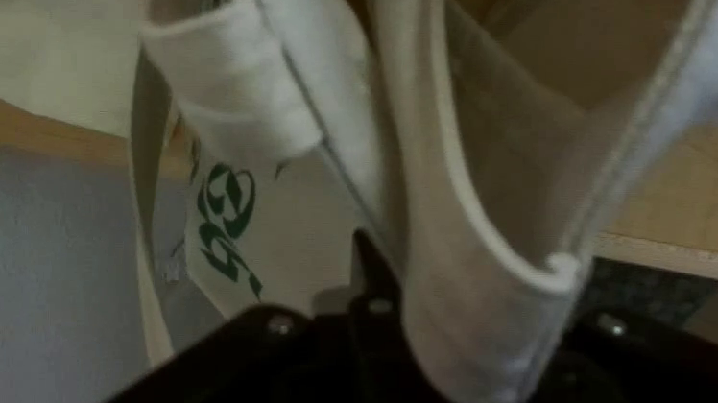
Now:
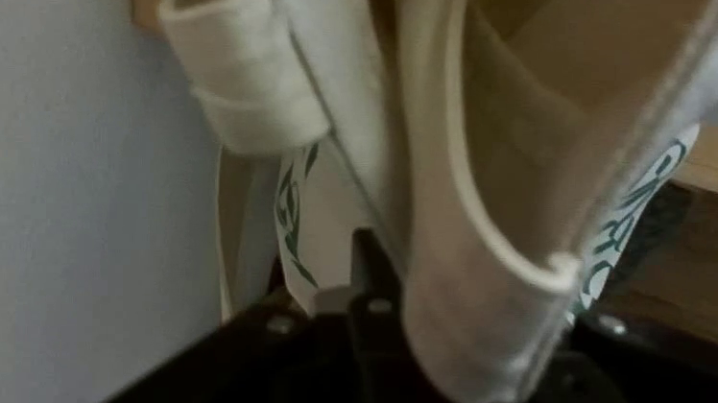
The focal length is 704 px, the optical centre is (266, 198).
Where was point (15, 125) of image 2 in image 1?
out of view
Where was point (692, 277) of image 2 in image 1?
[716, 308]
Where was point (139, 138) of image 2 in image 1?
[9, 278]
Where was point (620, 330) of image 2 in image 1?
on the gripper
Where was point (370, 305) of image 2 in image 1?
on the gripper
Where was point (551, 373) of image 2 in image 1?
on the gripper
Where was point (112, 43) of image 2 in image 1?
out of view
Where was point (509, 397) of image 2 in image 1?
on the gripper
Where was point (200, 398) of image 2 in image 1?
on the gripper
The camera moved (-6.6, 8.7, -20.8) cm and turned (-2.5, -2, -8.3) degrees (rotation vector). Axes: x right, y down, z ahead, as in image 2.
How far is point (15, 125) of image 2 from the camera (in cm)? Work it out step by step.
In image 1: out of view, so can't triangulate
Estimated depth ≈ 68.0 cm
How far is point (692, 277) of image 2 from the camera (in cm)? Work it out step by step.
In image 1: (716, 308)
Lens distortion: small
With the camera's turn undone = (716, 308) rotated by (2.5, 2, 8.3) degrees = (729, 345)
Shift in y = 345 − 277 = 68 px
Pixels from centre = 345 − 198 = 147 px
Depth = (focal length × move down − pixels from centre × move ahead) / shift = (704 × 8.7 − 147 × (-20.8)) / 68 = (6124.8 − (-3057.6)) / 68 = 9182.4 / 68 = 135.0 cm
